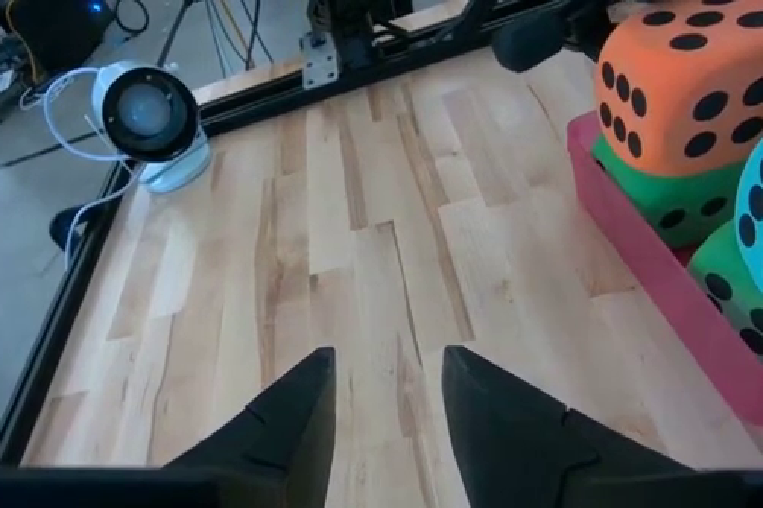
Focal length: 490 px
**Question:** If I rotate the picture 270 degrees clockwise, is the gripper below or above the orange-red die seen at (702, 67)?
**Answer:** Below.

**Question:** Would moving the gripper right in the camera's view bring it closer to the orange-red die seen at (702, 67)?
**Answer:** Yes.

